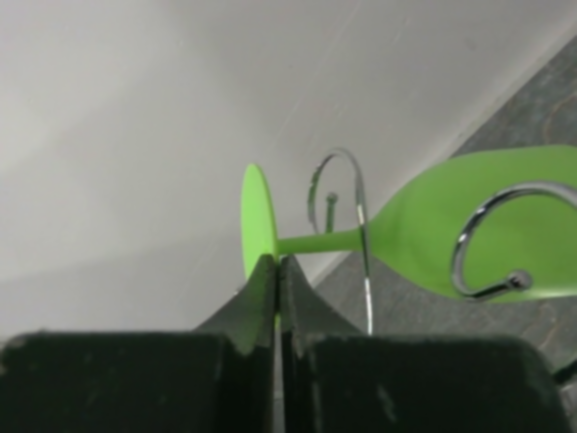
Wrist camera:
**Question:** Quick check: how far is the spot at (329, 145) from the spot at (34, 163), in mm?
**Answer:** Straight-line distance, the spot at (329, 145) to the spot at (34, 163): 411 millimetres.

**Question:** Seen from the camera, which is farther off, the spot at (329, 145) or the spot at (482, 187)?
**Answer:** When the spot at (329, 145) and the spot at (482, 187) are compared by camera distance, the farther is the spot at (329, 145).

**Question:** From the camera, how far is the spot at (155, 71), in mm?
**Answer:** In camera coordinates, the spot at (155, 71) has a depth of 446 millimetres.

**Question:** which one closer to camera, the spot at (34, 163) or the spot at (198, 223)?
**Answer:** Out of the spot at (34, 163) and the spot at (198, 223), closest to the camera is the spot at (34, 163).

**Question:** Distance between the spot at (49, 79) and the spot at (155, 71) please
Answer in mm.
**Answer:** The vector from the spot at (49, 79) to the spot at (155, 71) has a length of 120 millimetres.

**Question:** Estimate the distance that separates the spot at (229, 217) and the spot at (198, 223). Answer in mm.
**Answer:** The distance of the spot at (229, 217) from the spot at (198, 223) is about 53 millimetres.

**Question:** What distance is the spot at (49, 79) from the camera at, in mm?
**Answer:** In this image, the depth of the spot at (49, 79) is roughly 438 millimetres.

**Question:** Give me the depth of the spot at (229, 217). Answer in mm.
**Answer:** The distance between the lens and the spot at (229, 217) is 663 millimetres.

